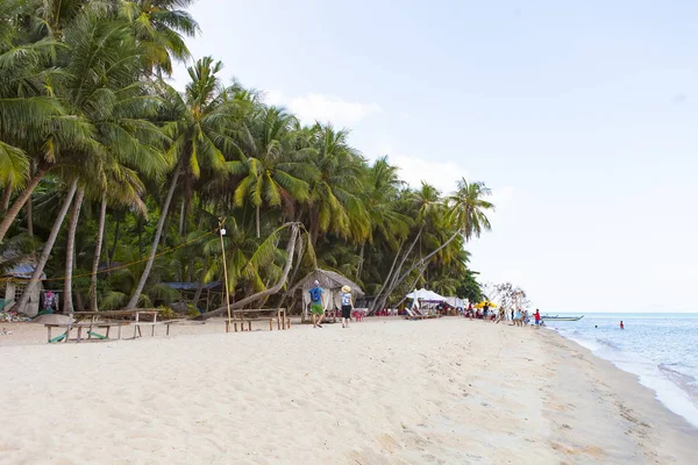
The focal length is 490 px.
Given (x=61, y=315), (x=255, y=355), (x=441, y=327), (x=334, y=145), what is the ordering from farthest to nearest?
(x=334, y=145)
(x=441, y=327)
(x=61, y=315)
(x=255, y=355)

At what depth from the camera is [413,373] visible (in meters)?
7.62

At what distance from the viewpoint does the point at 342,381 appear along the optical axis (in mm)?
6508

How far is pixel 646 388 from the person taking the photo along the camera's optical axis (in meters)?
11.3

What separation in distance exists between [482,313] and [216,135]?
29192 mm

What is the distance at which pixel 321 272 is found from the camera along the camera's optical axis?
869 inches

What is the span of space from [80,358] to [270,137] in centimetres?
1732

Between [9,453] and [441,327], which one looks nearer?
[9,453]

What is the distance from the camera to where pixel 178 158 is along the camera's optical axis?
20.6 m

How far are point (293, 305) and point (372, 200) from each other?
8947mm

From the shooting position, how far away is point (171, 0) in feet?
70.9

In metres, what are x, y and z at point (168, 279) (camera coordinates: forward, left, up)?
(27.59, 10.28, -2.68)

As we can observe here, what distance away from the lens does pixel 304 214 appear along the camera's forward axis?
27.0 metres

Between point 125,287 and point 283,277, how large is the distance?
7328 millimetres

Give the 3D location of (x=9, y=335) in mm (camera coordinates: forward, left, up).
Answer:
(12445, 8693, -2639)

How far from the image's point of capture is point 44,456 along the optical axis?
10.7ft

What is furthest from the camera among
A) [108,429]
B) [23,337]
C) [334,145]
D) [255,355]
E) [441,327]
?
[334,145]

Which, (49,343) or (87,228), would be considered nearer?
(49,343)

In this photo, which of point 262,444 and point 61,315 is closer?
point 262,444

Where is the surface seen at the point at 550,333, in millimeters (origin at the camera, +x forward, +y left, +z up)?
(35031, -14563, -7261)

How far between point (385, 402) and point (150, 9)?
2121cm

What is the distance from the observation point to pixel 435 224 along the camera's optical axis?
36750 millimetres

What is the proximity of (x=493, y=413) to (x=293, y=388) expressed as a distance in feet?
8.50
